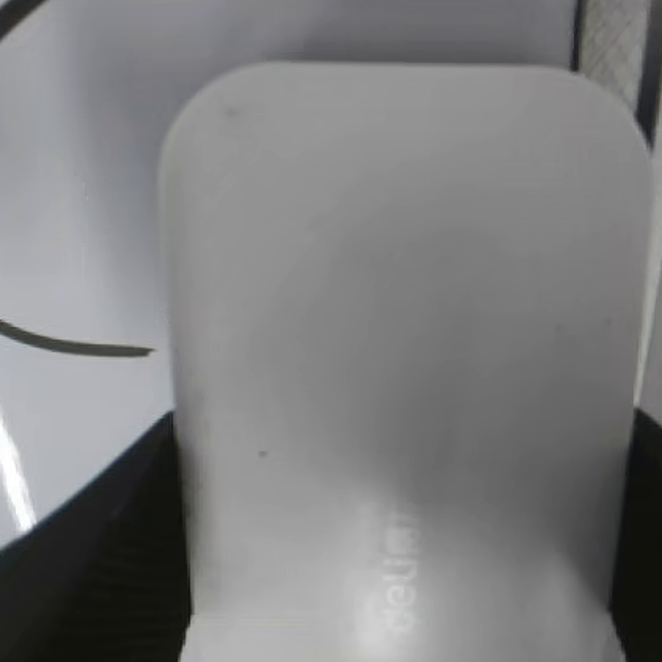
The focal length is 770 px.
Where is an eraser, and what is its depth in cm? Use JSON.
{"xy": [404, 310], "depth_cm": 9.5}
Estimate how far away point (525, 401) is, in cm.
9.9
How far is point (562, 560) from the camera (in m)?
0.105
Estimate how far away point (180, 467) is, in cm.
10.3
